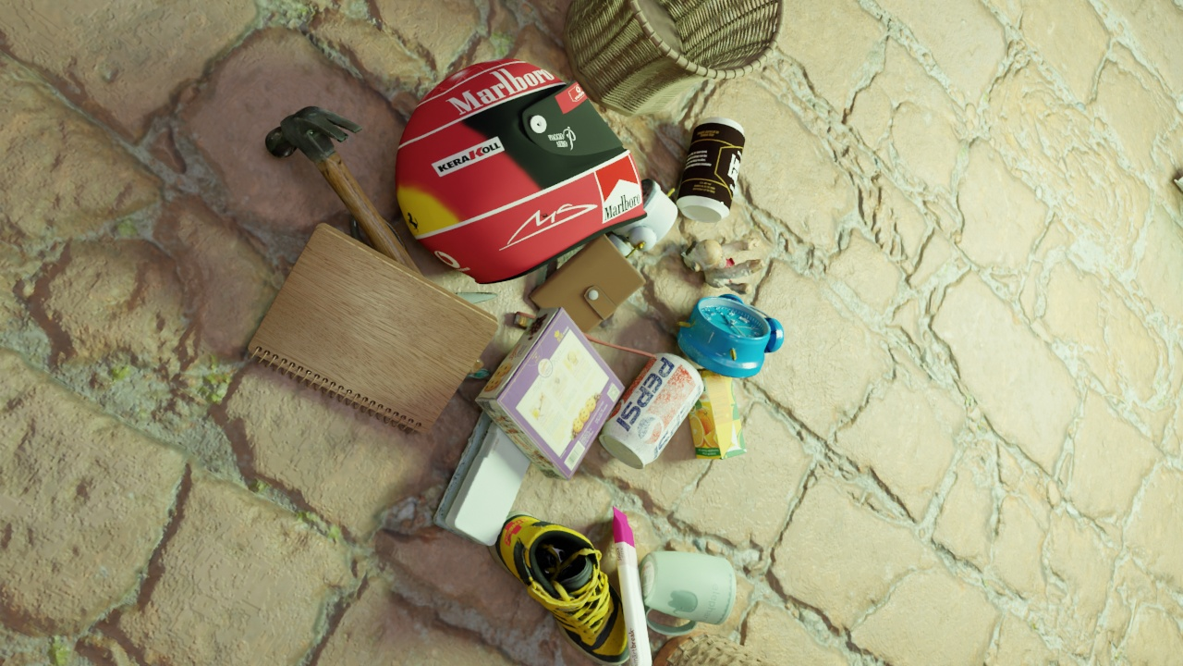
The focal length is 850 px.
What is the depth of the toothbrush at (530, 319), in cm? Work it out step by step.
Edges: (511, 321), (653, 354)
Physical size across the view ~ 17.9 cm
Apparent size = sqrt((653 - 511)**2 + (354 - 321)**2) = 146 px
Depth = focal length * physical size / apparent size = 850 * 17.9 / 146 = 104.2 cm
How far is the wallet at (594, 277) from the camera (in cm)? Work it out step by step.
Edges: (541, 310), (615, 246)
Physical size across the view ~ 12.0 cm
Apparent size = sqrt((615 - 541)**2 + (310 - 246)**2) = 98 px
Depth = focal length * physical size / apparent size = 850 * 12.0 / 98 = 104.1 cm
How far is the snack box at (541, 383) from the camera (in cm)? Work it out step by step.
Edges: (589, 340), (511, 441)
Physical size across the view ~ 14.8 cm
Apparent size = sqrt((589 - 511)**2 + (441 - 340)**2) = 128 px
Depth = focal length * physical size / apparent size = 850 * 14.8 / 128 = 98.3 cm
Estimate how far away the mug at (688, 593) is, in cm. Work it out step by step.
Edges: (641, 592), (736, 592)
Physical size across the view ~ 11.7 cm
Apparent size = 736 - 641 = 95 px
Depth = focal length * physical size / apparent size = 850 * 11.7 / 95 = 104.7 cm
